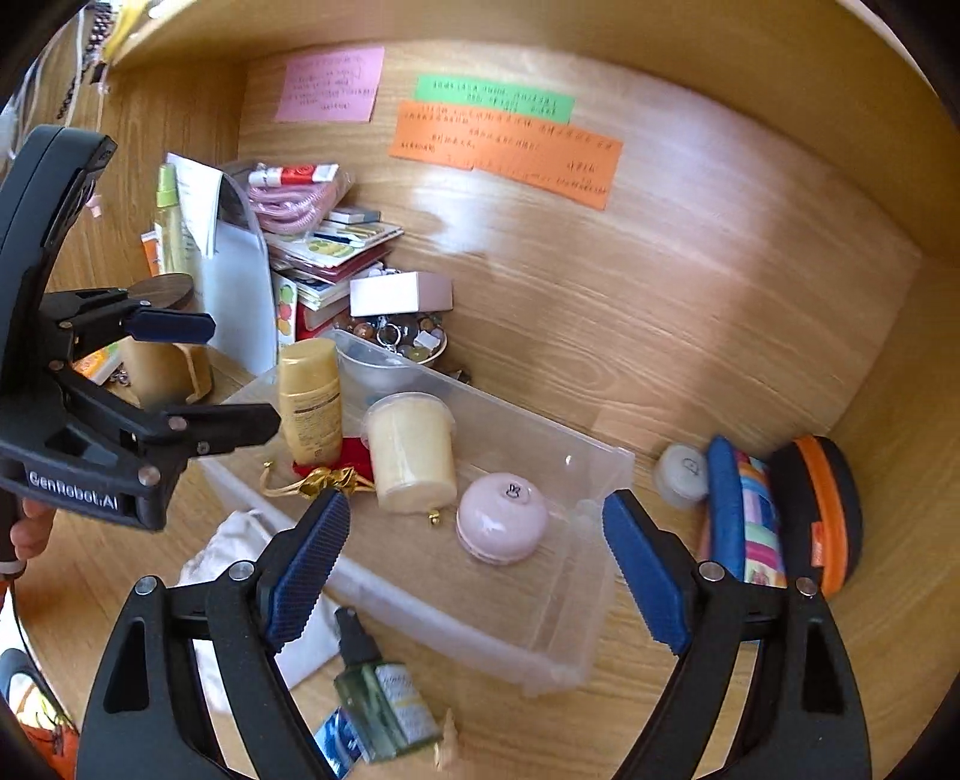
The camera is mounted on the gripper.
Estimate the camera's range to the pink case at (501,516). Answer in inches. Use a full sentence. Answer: The estimated depth of the pink case at (501,516) from the camera is 8.7 in.
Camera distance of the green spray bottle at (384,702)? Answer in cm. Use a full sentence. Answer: Measured from the camera, the green spray bottle at (384,702) is 12.2 cm away.
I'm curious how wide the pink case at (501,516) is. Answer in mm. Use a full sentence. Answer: The breadth of the pink case at (501,516) is about 58 mm.
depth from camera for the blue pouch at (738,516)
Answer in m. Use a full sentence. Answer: From the lens, the blue pouch at (738,516) is about 0.225 m away.
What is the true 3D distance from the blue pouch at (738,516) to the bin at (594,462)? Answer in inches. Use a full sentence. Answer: A string stretched from the blue pouch at (738,516) to the bin at (594,462) would measure 5.2 in.
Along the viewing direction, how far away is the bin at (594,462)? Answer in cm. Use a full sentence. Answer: The camera sees the bin at (594,462) at a depth of 24.8 cm.
